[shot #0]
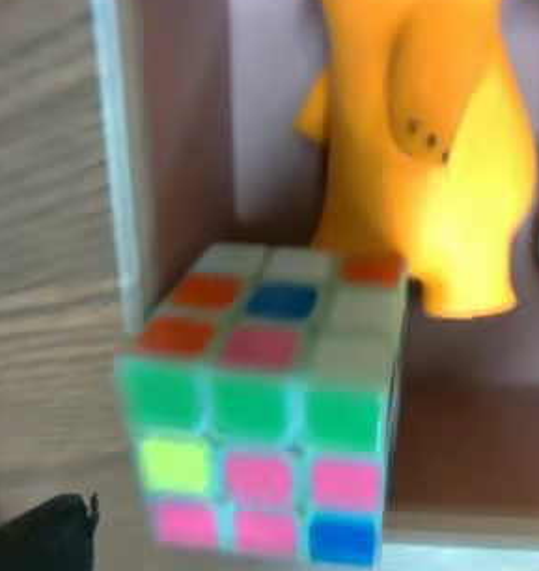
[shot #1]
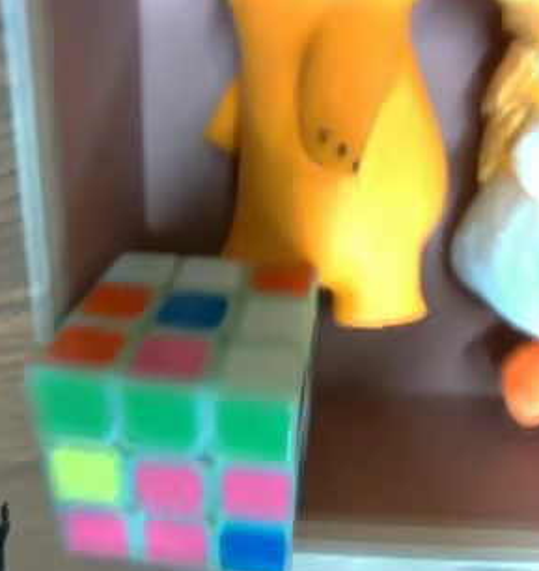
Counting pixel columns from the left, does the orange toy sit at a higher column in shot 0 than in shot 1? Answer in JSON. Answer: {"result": "yes"}
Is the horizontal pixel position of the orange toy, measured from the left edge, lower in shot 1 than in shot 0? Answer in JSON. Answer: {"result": "yes"}
